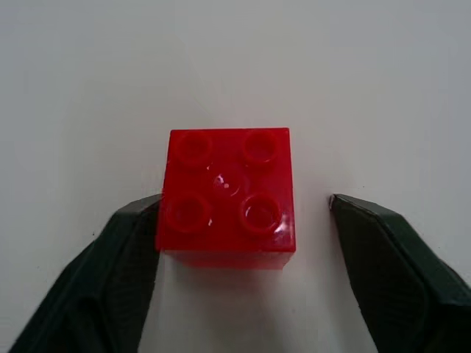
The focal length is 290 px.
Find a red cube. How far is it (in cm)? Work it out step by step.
Position in the image: (226, 213)
Edges: (162, 198), (292, 198)
Apparent size = 292 − 162 = 130 px
Physical size ≈ 3.4 cm
Depth = focal length × physical size ÷ apparent size = 290 × 3.4 ÷ 130 = 7.6 cm
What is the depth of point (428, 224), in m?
0.099
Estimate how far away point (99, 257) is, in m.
0.062
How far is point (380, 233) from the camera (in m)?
0.070
